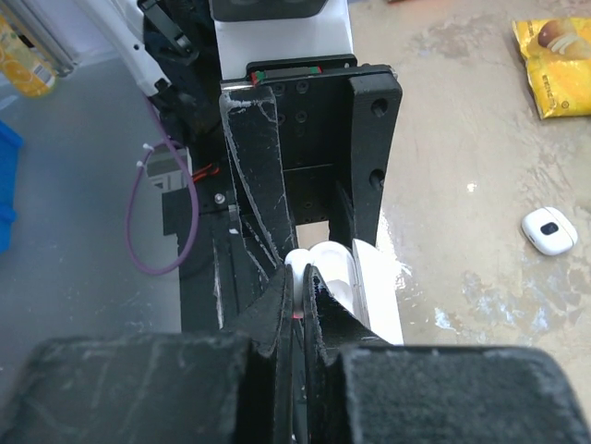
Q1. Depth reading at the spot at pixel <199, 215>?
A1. Approximately 47.8 cm.

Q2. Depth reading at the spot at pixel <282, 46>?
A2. Approximately 15.1 cm.

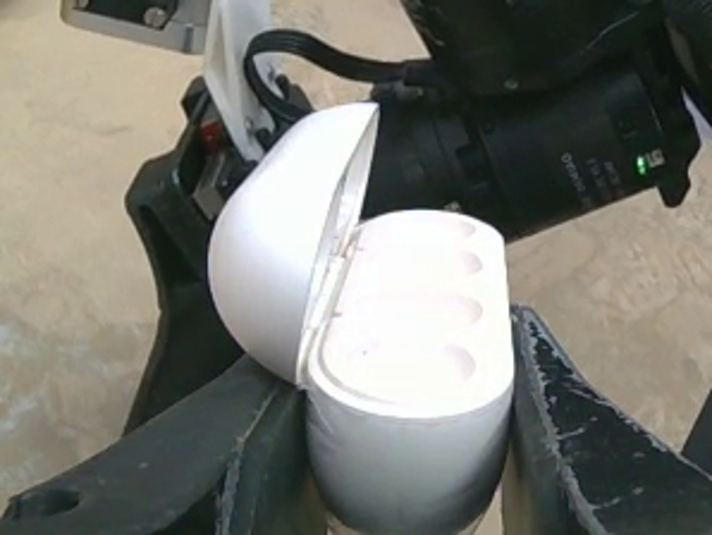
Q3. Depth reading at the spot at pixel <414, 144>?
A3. Approximately 25.9 cm.

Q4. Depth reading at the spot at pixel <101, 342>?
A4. Approximately 38.1 cm.

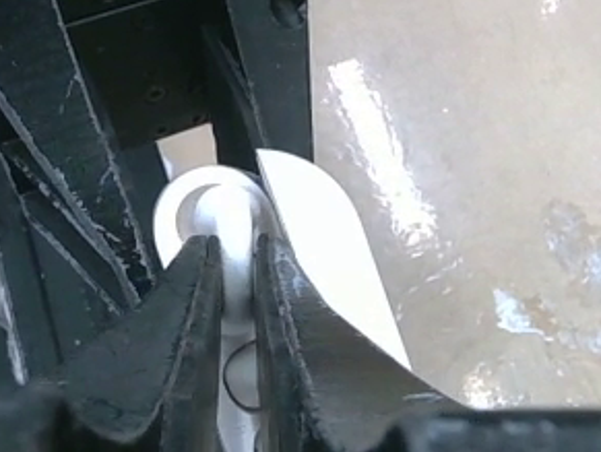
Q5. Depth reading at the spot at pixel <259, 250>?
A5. Approximately 13.8 cm.

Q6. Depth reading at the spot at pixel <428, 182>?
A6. Approximately 43.6 cm.

